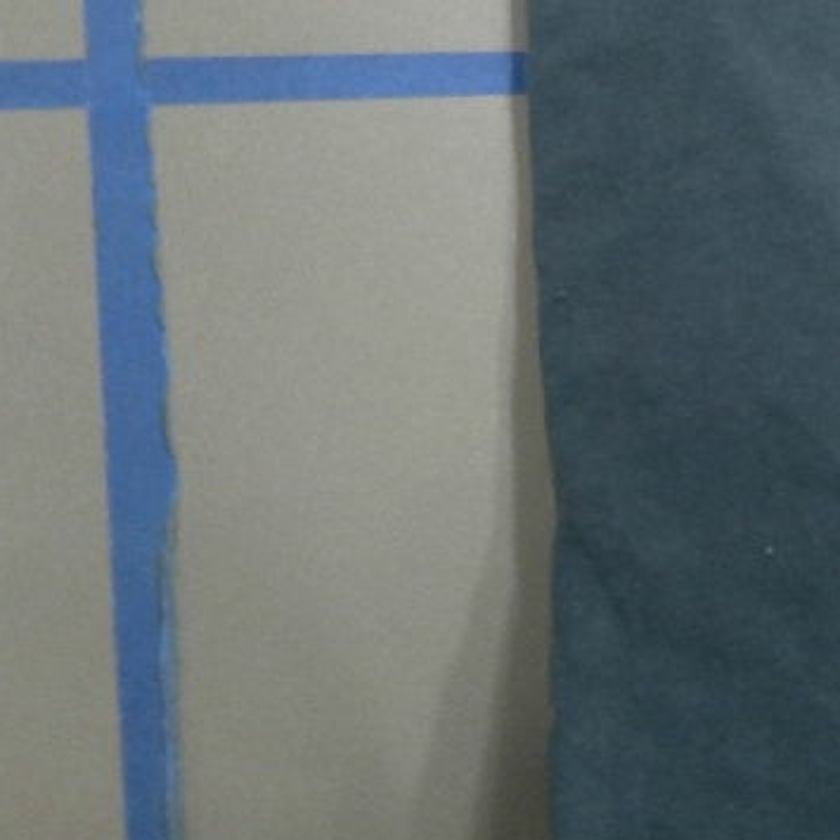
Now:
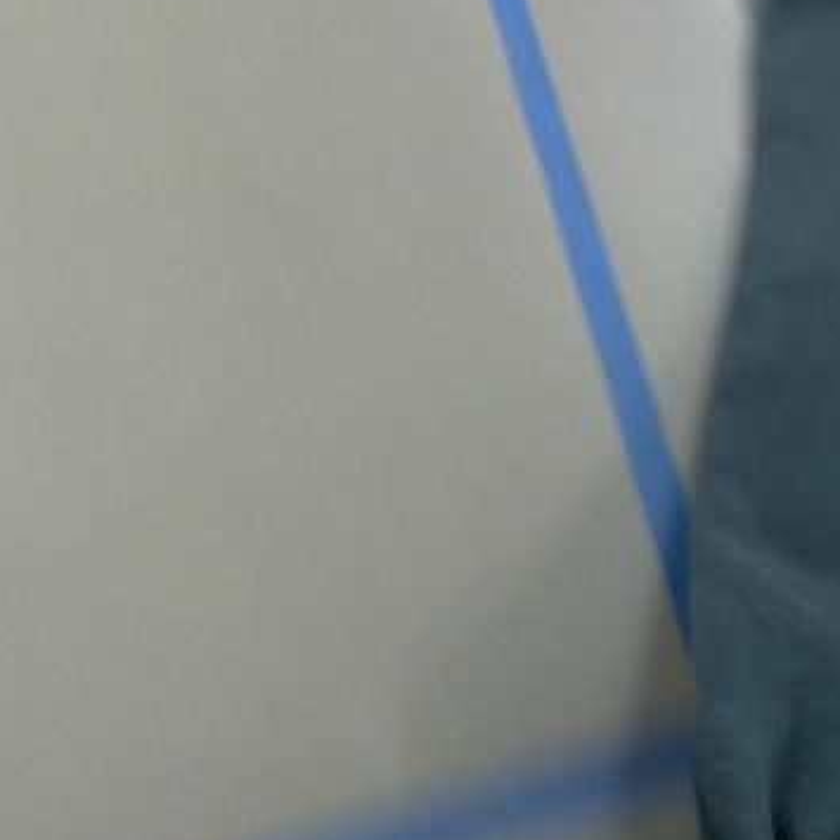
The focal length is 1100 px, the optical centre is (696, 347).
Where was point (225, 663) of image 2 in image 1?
out of view
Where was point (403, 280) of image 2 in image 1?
out of view
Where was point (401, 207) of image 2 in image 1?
out of view
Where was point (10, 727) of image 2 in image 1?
out of view
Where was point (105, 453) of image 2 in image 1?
out of view
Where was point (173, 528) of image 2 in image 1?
out of view
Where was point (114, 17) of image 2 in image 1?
out of view
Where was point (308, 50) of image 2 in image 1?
out of view
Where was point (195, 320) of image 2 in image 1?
out of view
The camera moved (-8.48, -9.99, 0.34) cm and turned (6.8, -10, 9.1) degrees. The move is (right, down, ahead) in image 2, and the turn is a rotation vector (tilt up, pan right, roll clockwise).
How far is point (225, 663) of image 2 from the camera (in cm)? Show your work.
Same point in image 1: out of view, so can't triangulate
Depth by eye ≈ 22.0 cm
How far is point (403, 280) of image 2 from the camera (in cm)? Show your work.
Same point in image 1: out of view, so can't triangulate
Depth by eye ≈ 26.9 cm
